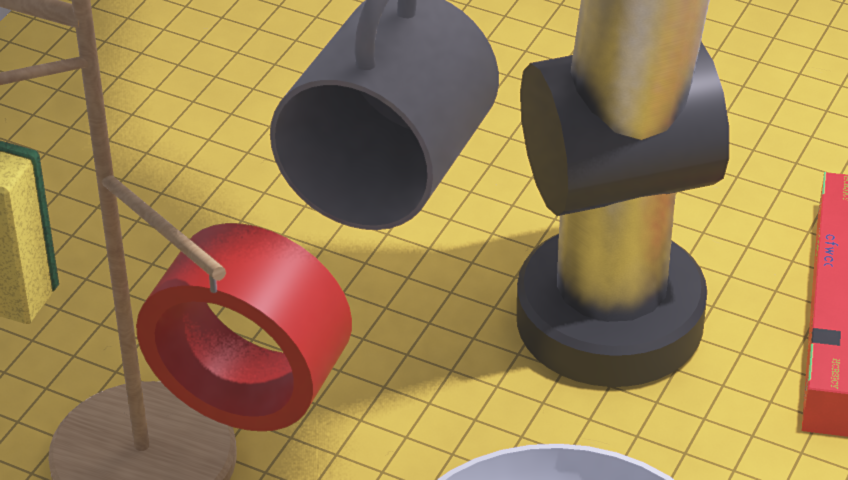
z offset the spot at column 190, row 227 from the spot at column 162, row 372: 0.3 m
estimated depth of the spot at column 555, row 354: 1.4 m
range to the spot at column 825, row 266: 1.4 m
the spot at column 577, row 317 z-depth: 1.4 m
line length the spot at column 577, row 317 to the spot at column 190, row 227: 0.3 m
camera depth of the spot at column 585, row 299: 1.4 m
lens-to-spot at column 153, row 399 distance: 1.4 m
